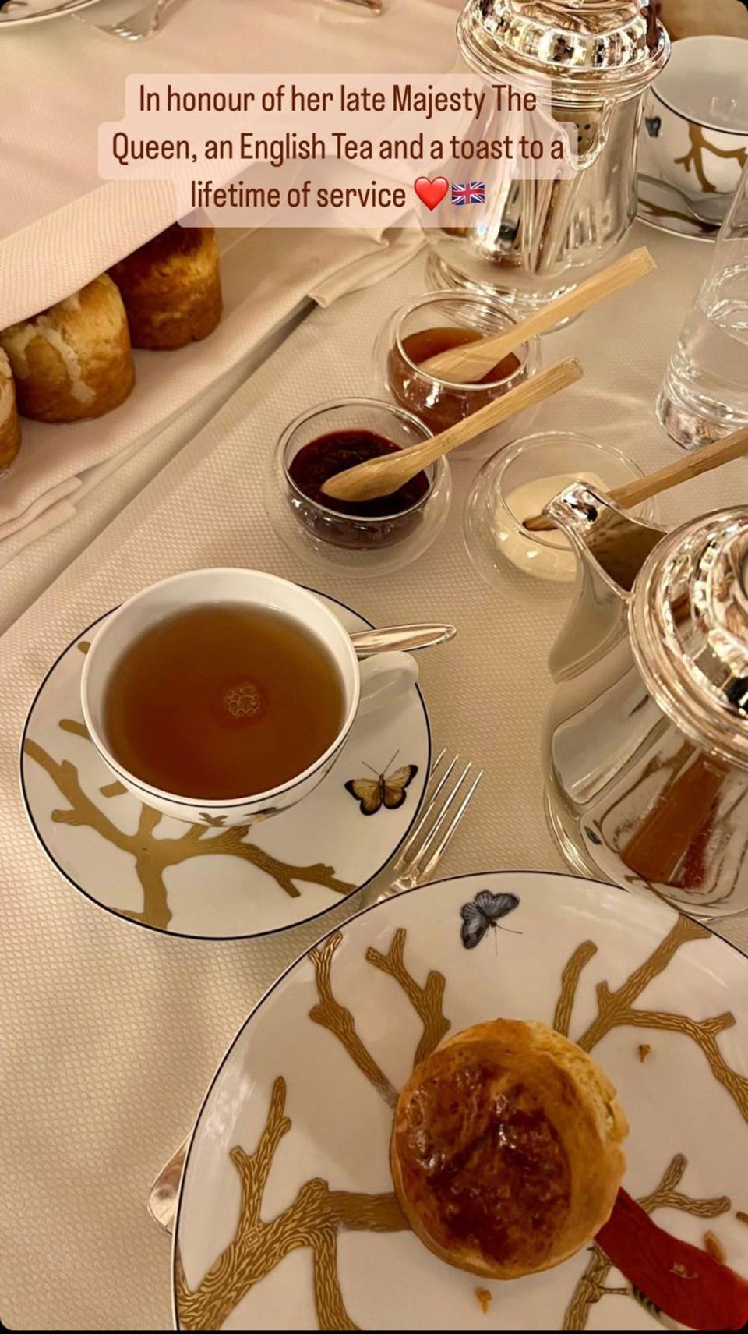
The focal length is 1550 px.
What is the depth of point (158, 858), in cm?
50.3
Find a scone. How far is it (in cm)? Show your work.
Pixel: (507, 1150)
Opposite edges: (494, 1275), (520, 1022)
Apparent size = √((520 - 494)² + (1275 - 1022)²) = 254 px
Physical size ≈ 7.2 cm
Depth = focal length · physical size / apparent size = 1550 · 7.2 / 254 = 43.9 cm
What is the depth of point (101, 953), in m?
0.504
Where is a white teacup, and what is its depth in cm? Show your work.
Pixel: (256, 594)
Opposite edges: (80, 684), (416, 677)
Apparent size = √((416 - 80)² + (684 - 677)²) = 336 px
Physical size ≈ 11.3 cm
Depth = focal length · physical size / apparent size = 1550 · 11.3 / 336 = 52.1 cm
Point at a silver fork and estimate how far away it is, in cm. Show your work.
Pixel: (404, 878)
Opposite edges: (152, 1214), (472, 766)
Apparent size = √((472 - 152)² + (1214 - 766)²) = 551 px
Physical size ≈ 18.6 cm
Depth = focal length · physical size / apparent size = 1550 · 18.6 / 551 = 52.3 cm
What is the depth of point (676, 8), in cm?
80.4
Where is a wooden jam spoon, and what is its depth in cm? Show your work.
Pixel: (449, 439)
Opposite edges: (335, 498), (580, 367)
Apparent size = √((580 - 335)² + (498 - 367)²) = 278 px
Physical size ≈ 10.7 cm
Depth = focal length · physical size / apparent size = 1550 · 10.7 / 278 = 59.7 cm
